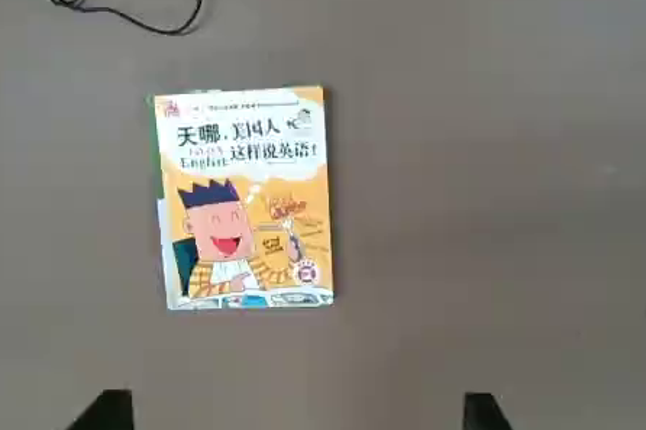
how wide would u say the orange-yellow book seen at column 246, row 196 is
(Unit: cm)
18.4
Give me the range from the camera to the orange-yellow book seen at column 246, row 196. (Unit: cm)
59.9
